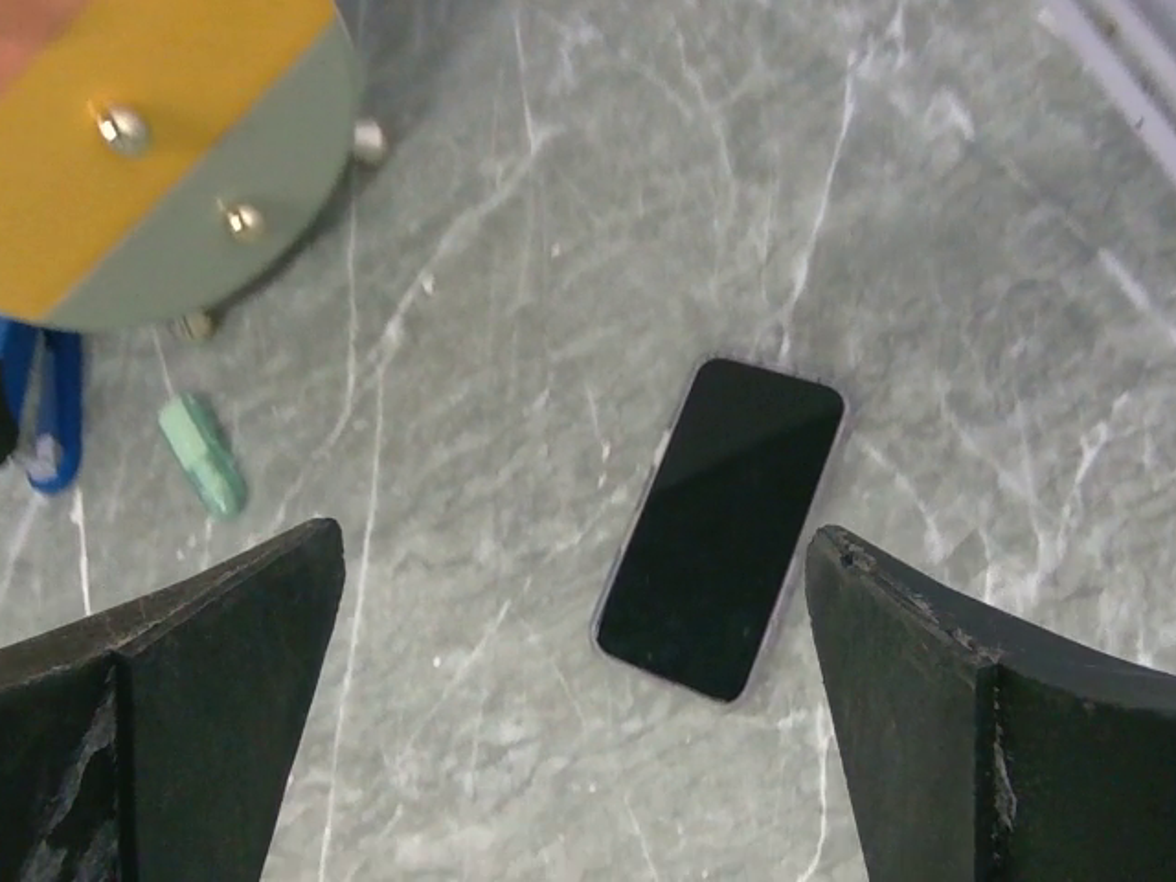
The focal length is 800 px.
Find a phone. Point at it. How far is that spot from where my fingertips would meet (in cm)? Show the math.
Where the fingertips would meet: at (573, 537), depth ~ 14.9 cm
Phone: at (689, 601), depth ~ 34.6 cm
Forward = object depth - fingertip depth = 34.6 - 14.9 = 19.7 cm
Right of the fingertips ~ 4.3 cm
Down from the fingertips ~ 5.3 cm
Total distance = sqrt(forward**2 + right**2 + down**2) = sqrt(19.7**2 + 4.3**2 + 5.3**2) = 20.8 cm
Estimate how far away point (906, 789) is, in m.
0.099
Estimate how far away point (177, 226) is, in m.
0.411
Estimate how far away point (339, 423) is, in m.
0.441
